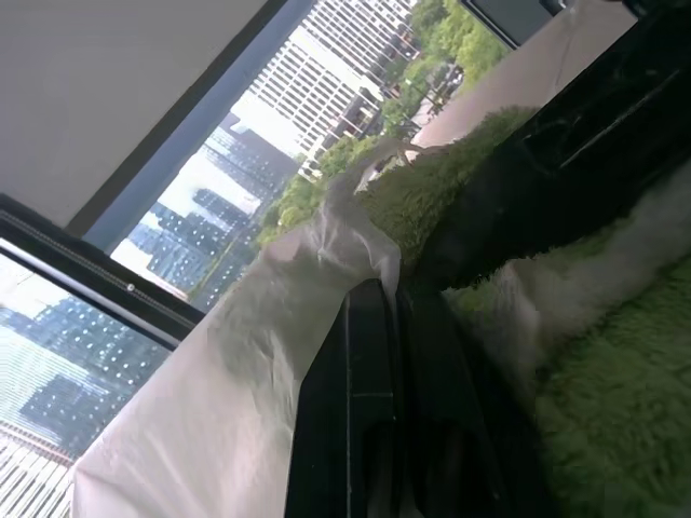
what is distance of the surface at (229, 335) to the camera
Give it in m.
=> Somewhere near 0.120m.
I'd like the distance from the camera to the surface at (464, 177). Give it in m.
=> I'd estimate 0.108m.
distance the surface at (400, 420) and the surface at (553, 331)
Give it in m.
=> 0.034m
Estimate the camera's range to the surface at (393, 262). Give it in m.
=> I'd estimate 0.096m.
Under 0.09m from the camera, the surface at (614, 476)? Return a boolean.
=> true
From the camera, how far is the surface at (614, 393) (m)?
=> About 0.066m from the camera.
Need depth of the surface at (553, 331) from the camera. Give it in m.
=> I'd say 0.077m.
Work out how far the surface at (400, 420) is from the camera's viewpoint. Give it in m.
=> Somewhere near 0.063m.
